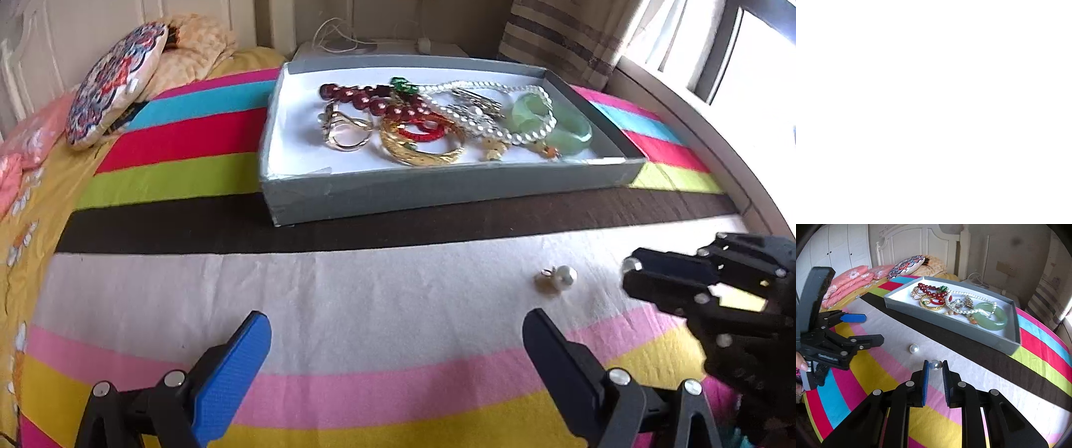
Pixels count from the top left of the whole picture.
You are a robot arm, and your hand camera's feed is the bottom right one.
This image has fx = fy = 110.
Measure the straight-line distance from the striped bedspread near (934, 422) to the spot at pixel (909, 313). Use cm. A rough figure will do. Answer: Close to 19 cm.
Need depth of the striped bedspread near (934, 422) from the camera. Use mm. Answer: Depth: 92 mm.
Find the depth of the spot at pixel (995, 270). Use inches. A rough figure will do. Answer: That's 27 in.
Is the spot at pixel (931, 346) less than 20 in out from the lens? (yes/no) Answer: Yes
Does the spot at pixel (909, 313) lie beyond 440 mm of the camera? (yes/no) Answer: No
